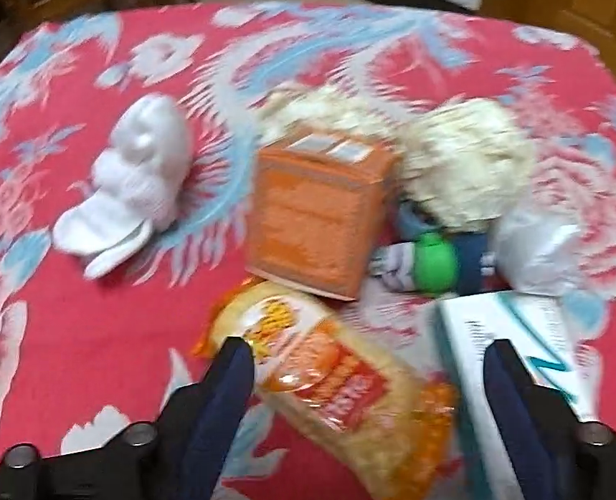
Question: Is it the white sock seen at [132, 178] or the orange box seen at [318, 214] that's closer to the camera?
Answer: the orange box

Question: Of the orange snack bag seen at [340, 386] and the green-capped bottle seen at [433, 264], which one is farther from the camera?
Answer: the green-capped bottle

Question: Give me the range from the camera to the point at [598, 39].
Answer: approximately 1.156 m

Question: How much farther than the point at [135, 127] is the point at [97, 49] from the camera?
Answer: approximately 0.150 m

